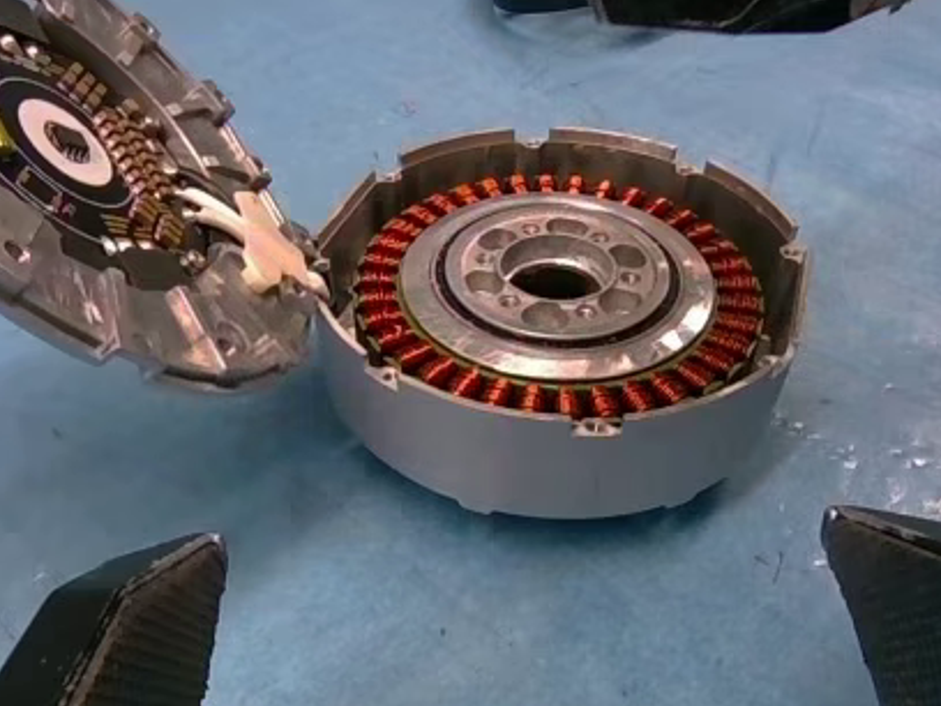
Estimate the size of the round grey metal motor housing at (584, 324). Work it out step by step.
True span ≈ 8.4 cm
Endpoints: (317, 324), (799, 324)
Apparent span = 799 - 317 = 482 px
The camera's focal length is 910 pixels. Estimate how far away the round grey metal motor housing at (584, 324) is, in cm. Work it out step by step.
Depth = focal length * true span / apparent span = 910 * 8.4 / 482 = 15.9 cm
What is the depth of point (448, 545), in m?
0.162
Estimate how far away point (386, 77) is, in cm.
29.8
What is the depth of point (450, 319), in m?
0.163
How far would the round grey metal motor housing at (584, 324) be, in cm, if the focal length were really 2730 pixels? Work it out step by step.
Depth = focal length * true span / apparent span = 2730 * 8.4 / 482 = 47.6 cm
